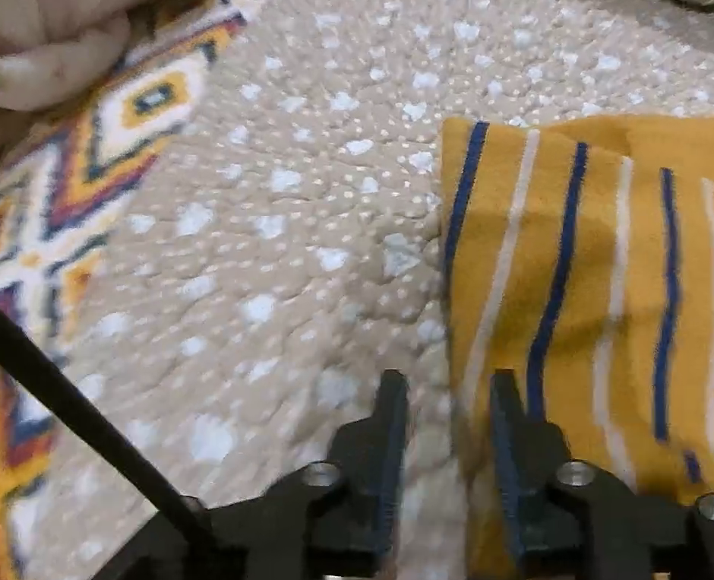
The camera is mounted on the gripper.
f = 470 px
### What is the distance between the surface at (282, 225) and the surface at (610, 300), measured point to point, in millimetres?
131 mm

### Give the depth of the surface at (114, 499) relative to the camera. I need it in millimetres.
143 mm

### Tell me if the surface at (610, 300) is farther away than the surface at (90, 77). Return a boolean.
False

### Estimate how far from the lens the surface at (569, 381) is. I need it in millimetres.
132 mm

### Which is nearer to the camera, would you say: the surface at (483, 322) or the surface at (579, 108)?
The surface at (483, 322)

### Give the depth of the surface at (282, 225) relative to the camera. I need it in millimetres.
193 mm

